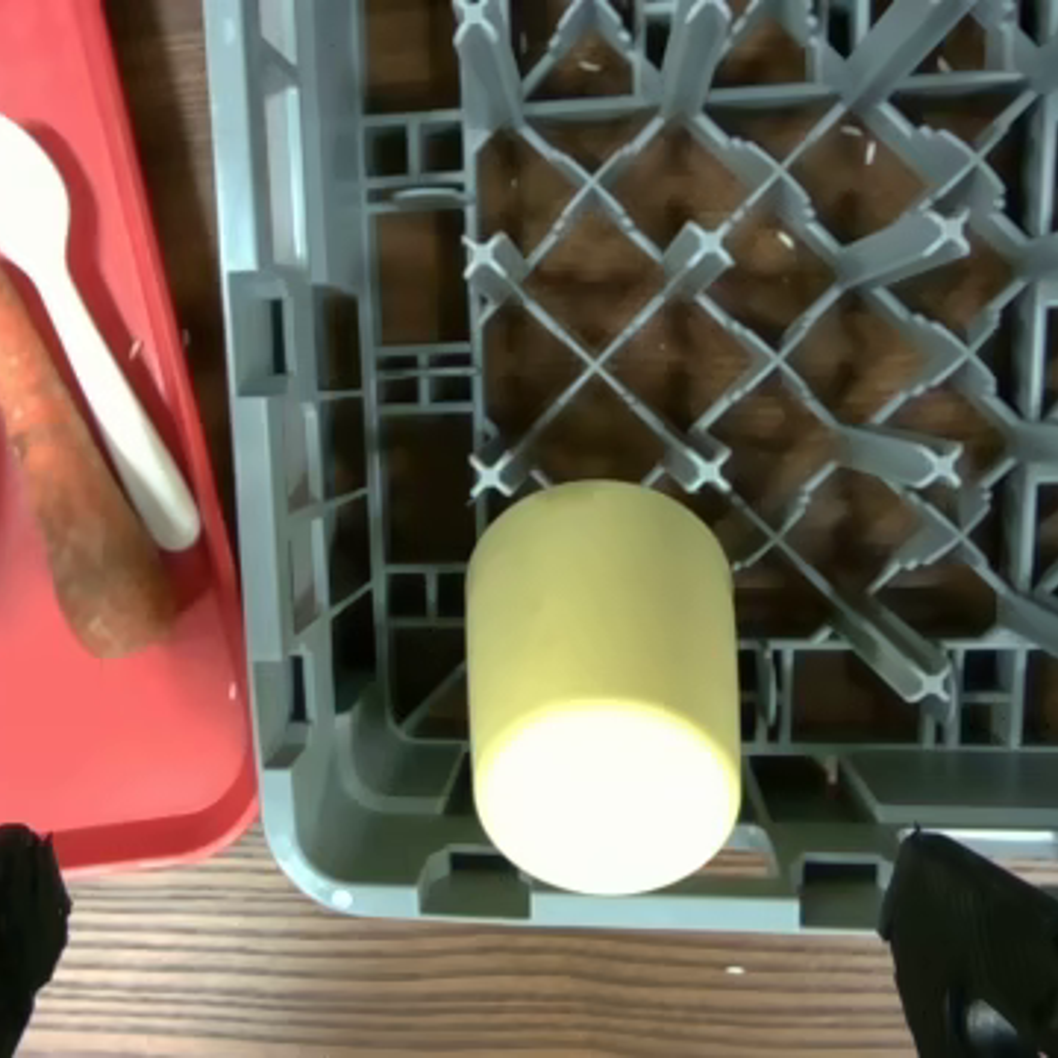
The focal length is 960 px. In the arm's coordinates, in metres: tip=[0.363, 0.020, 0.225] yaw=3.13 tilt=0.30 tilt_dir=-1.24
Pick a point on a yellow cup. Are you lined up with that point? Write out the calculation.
Yellow cup: pixel (603, 615)
Going straight down, the gripper lands at: (524, 607)
Gap right in the image ≈ 0.017 m
Gap up in the image ≈ 0.000 m
Image right, in the arm's axes = (cos(yaw), sin(yaw)) = (cos(3.13), sin(3.13)) = (-1.000, 0.012)
Image up, in the arm's axes = (-sin(yaw), cos(yaw)) = (-0.012, -1.000)
Move = gap right · image right + gap up · image up = 0.017 · (-1.000, 0.012) + 0.000 · (-0.012, -1.000) = (-0.017, 0.000) m
Goal = tip + move = (0.363, 0.020) + (-0.017, 0.000) = (0.346, 0.020) m
Distance to move = √((-0.017)² + 0.000²) = 0.017 m
Lined up (within 0.02 m)? 0.017 < 0.02, so yes
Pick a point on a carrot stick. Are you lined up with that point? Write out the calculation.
Carrot stick: pixel (101, 553)
Going straight down, the gripper lands at: (524, 607)
Gap right in the image ≈ -0.141 m
Gap up in the image ≈ -0.006 m (as if seen from straight overhead; perspective puts the point's pixel above the landing spot)
Image right, in the arm's axes = (cos(yaw), sin(yaw)) = (cos(3.13), sin(3.13)) = (-1.000, 0.012)
Image up, in the arm's axes = (-sin(yaw), cos(yaw)) = (-0.012, -1.000)
Move = gap right · image right + gap up · image up = -0.141 · (-1.000, 0.012) + (-0.006) · (-0.012, -1.000) = (0.141, 0.004) m
Goal = tip + move = (0.363, 0.020) + (0.141, 0.004) = (0.504, 0.024) m
Distance to move = √(0.141² + 0.004²) = 0.141 m
Lined up (within 0.02 m)? 0.141 ≥ 0.02, so no
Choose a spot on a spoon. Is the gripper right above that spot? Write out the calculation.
Spoon: pixel (16, 186)
Going straight down, the gripper lands at: (524, 607)
Gap right in the image ≈ -0.176 m
Gap up in the image ≈ 0.114 m
Image right, in the arm's axes = (cos(yaw), sin(yaw)) = (cos(3.13), sin(3.13)) = (-1.000, 0.012)
Image up, in the arm's axes = (-sin(yaw), cos(yaw)) = (-0.012, -1.000)
Move = gap right · image right + gap up · image up = -0.176 · (-1.000, 0.012) + 0.114 · (-0.012, -1.000) = (0.175, -0.116) m
Goal = tip + move = (0.363, 0.020) + (0.175, -0.116) = (0.538, -0.096) m
Distance to move = √(0.175² + (-0.116)²) = 0.210 m
Lined up (within 0.02 m)? 0.210 ≥ 0.02, so no
